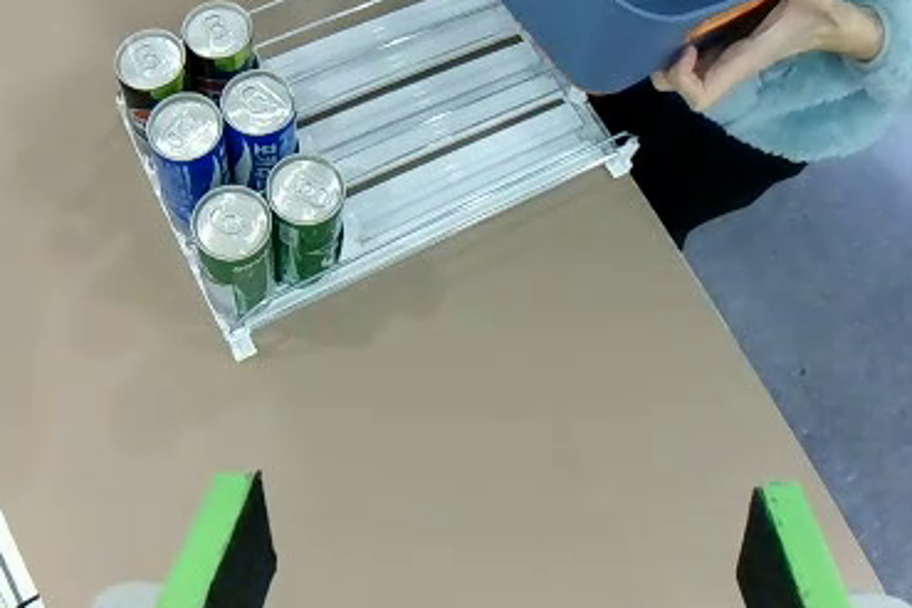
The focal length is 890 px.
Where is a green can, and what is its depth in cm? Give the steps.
Location: (302, 186)
Edge pixels: (275, 218), (342, 218)
Apparent size = 342 - 275 = 67 px
Physical size ≈ 4.3 cm
Distance = focal length · physical size / apparent size = 890 · 4.3 / 67 = 57.1 cm
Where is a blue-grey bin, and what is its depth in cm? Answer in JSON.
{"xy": [616, 25], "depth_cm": 48.0}
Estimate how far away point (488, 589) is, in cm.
63.1
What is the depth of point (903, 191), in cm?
197.7
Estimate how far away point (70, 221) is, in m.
0.669
